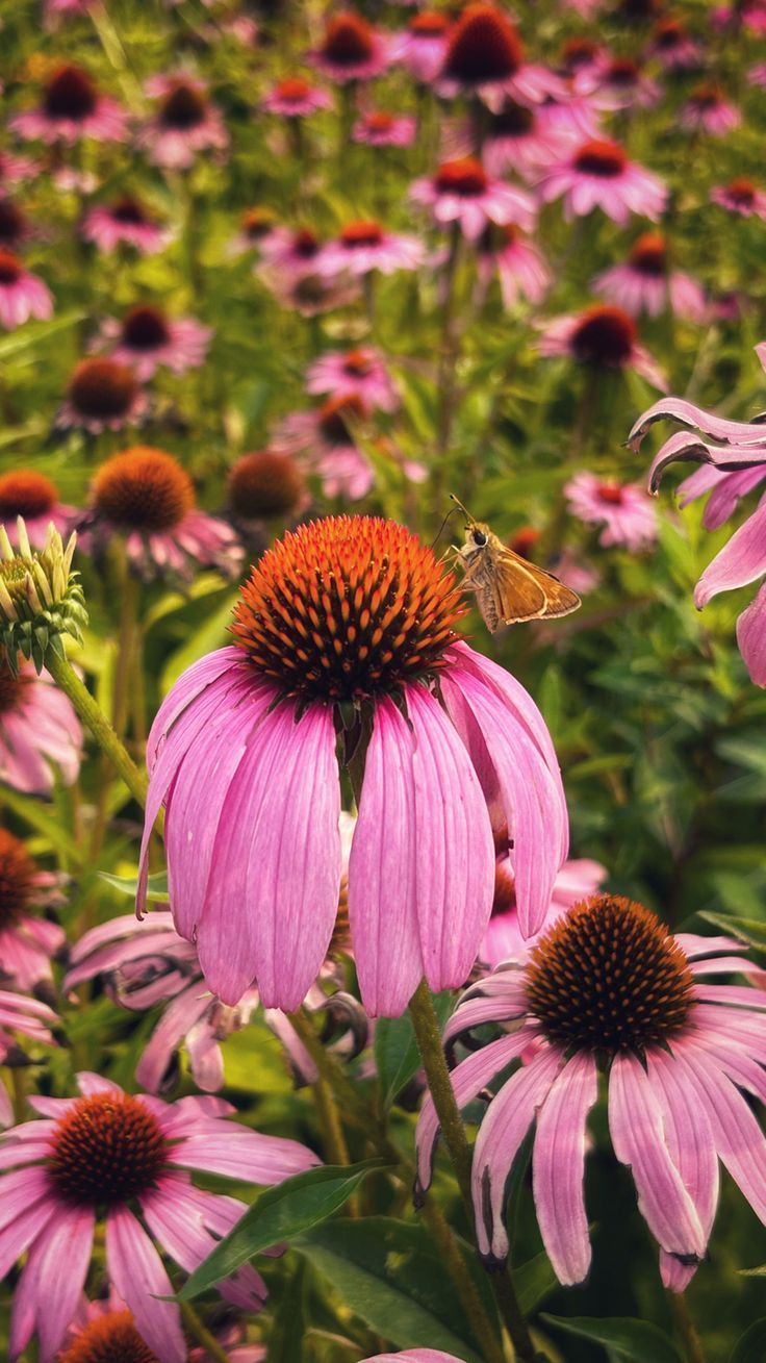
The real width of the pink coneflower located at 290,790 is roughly 0.059 m.
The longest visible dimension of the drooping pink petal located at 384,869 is 0.043 m.
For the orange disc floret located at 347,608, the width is 0.035 m.
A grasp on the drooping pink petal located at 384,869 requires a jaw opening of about 0.009 m.
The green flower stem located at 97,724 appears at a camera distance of 0.282 m.
